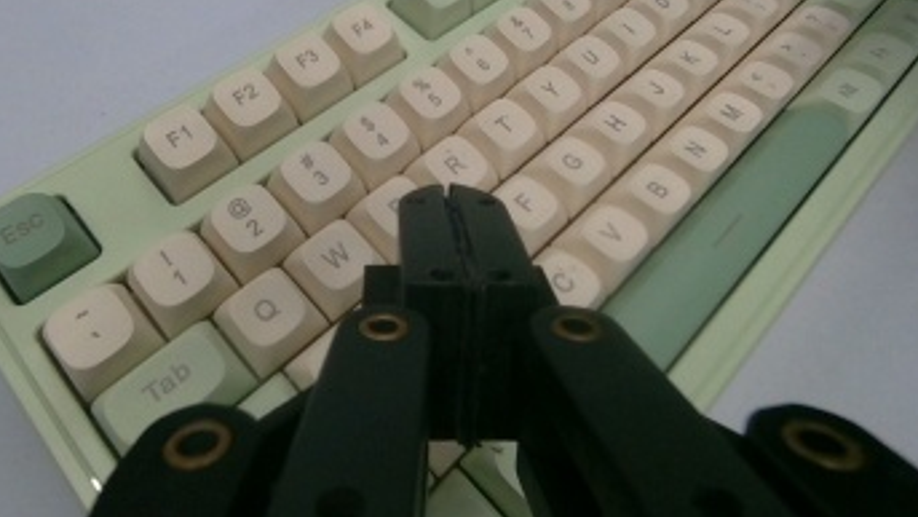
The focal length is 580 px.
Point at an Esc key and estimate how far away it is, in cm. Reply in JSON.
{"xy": [30, 239], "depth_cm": 12.0}
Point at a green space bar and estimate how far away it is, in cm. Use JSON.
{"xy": [729, 231], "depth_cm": 13.8}
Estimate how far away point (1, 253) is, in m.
0.118
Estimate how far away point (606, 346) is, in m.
0.064
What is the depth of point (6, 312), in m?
0.121
